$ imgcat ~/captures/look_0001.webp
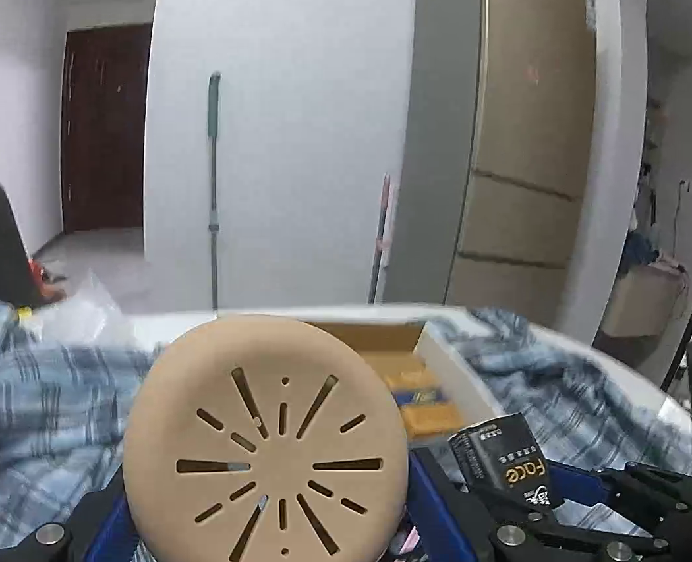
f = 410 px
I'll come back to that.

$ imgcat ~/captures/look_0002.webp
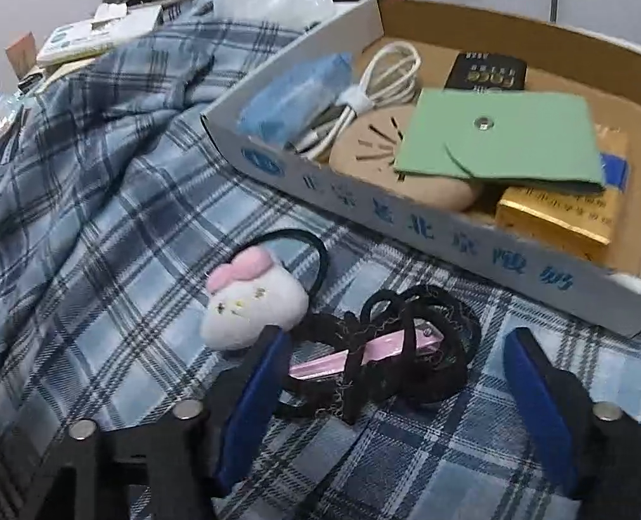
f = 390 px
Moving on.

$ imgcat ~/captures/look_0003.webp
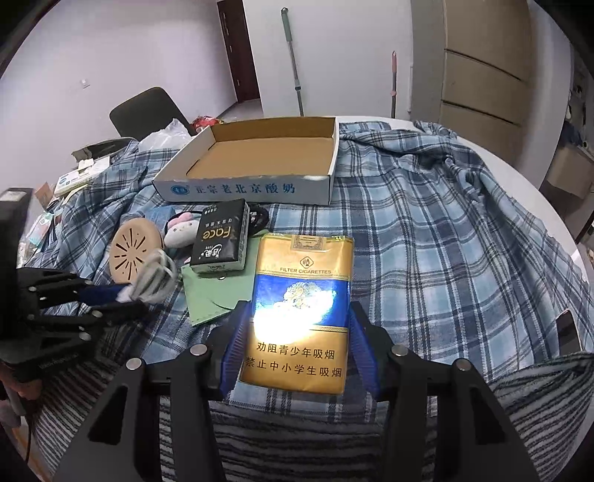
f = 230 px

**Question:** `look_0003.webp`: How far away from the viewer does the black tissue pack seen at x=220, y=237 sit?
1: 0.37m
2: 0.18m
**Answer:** 2

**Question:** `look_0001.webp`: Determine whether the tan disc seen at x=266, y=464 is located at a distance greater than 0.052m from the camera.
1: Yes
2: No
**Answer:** 1

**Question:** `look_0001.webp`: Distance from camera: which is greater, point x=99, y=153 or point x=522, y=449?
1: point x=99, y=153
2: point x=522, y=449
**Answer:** 1

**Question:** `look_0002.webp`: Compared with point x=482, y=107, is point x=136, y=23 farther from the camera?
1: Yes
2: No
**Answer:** 1

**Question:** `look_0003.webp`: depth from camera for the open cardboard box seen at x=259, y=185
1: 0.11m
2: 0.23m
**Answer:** 2

